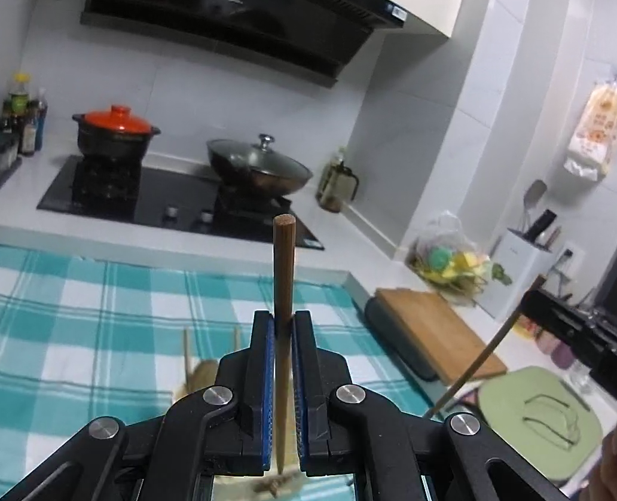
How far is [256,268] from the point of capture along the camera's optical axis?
0.85 meters

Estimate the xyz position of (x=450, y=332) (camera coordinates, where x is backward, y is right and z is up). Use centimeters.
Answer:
(-80.0, 33.1, -19.2)

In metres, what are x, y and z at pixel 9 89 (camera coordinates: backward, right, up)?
(-0.775, -0.912, 0.487)

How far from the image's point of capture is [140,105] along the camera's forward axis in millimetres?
1075

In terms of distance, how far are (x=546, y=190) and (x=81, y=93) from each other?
1569mm

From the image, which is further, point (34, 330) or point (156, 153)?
point (156, 153)

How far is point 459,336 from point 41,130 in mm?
1349

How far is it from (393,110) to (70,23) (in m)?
1.15

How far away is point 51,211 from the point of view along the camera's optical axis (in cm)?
67.6

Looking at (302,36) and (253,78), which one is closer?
(302,36)

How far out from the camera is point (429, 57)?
105.9 cm

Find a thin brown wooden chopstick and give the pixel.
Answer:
[281,287]

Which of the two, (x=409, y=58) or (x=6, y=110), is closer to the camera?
(x=6, y=110)

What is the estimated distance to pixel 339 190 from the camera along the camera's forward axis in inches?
54.37

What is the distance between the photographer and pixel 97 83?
3.190 feet

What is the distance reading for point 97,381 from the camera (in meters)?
0.45

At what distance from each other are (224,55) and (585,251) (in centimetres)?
132.4

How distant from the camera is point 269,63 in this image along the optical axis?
1175 mm
